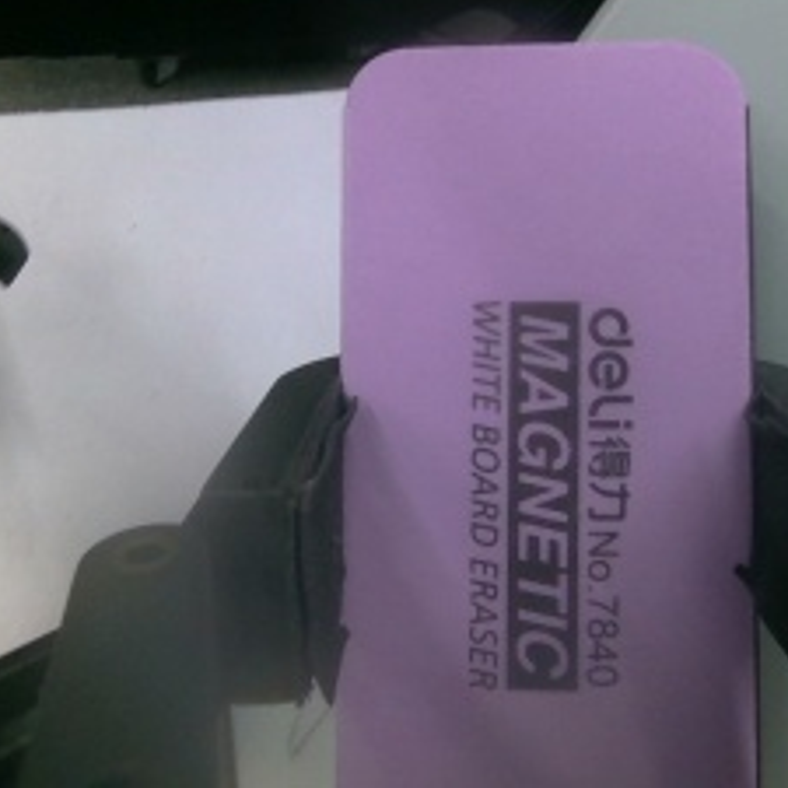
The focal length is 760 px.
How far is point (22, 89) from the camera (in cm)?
130.5
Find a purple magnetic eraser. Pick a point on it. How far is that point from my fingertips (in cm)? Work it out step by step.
Where the fingertips would meet: pixel (531, 411), depth ≈ 11.2 cm
Purple magnetic eraser: pixel (551, 653), depth ≈ 8.8 cm
Forward = object depth − fingertip depth = 8.8 − 11.2 = -2.4 cm
Right of the fingertips ≈ 0.0 cm
Down from the fingertips ≈ 2.7 cm
Straight-line distance = √(forward² + right² + down²) = √((-2.4)² + 0.0² + 2.7²) = 3.6 cm
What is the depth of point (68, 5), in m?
1.24
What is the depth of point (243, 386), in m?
0.33
